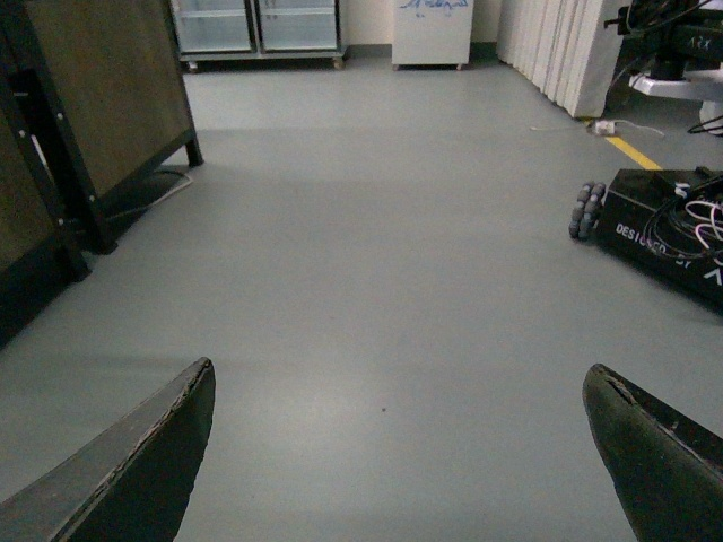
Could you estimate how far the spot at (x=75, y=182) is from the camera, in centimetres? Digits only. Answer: 110.3
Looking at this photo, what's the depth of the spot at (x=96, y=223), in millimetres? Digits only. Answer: 1169
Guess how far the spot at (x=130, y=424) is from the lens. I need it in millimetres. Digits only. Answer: 76
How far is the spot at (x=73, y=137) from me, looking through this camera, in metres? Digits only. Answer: 1.089
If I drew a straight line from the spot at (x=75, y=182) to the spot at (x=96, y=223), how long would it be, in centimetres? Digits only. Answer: 11.5
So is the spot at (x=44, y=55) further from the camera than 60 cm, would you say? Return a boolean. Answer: True
